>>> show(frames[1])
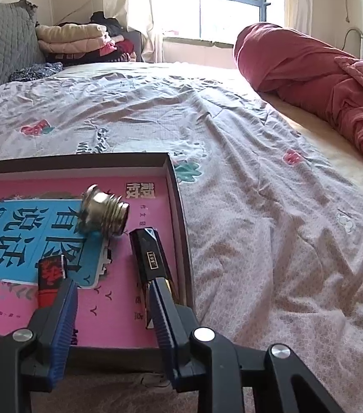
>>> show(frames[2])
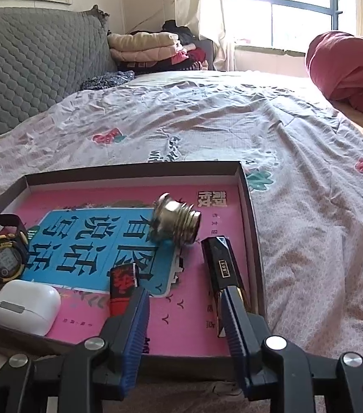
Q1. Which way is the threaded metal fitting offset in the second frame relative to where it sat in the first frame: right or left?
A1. right

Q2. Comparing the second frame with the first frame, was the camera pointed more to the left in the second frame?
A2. yes

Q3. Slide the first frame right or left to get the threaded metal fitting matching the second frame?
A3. right

